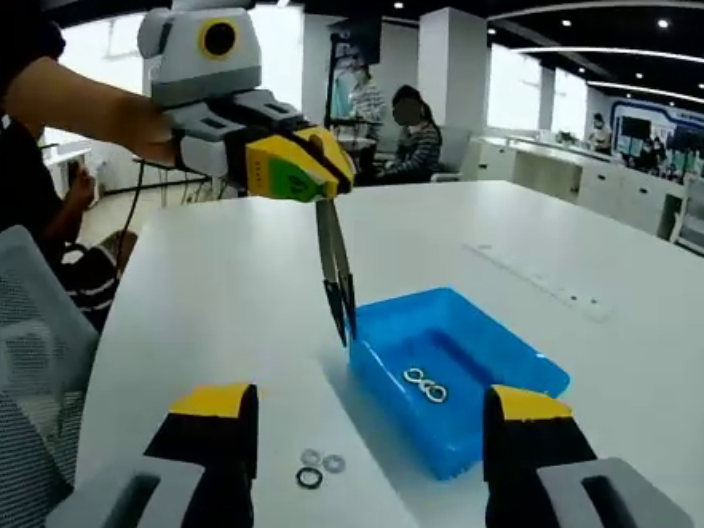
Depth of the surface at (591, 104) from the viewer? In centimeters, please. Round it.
About 484 centimeters

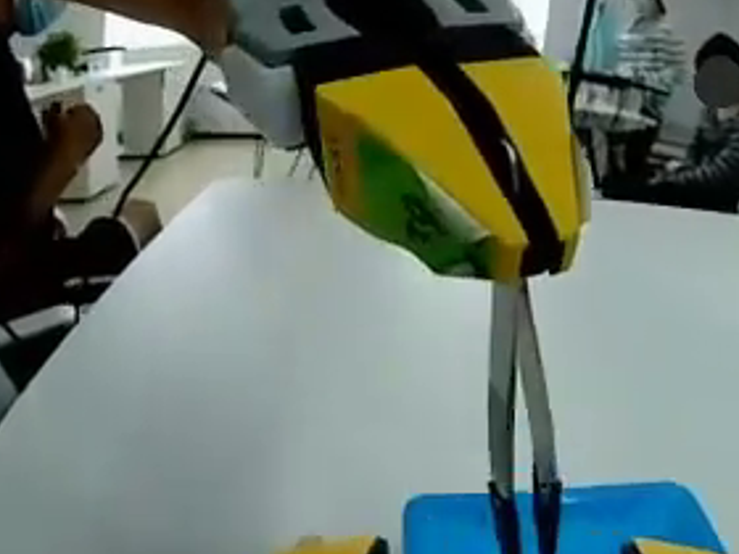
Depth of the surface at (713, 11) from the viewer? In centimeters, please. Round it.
About 363 centimeters

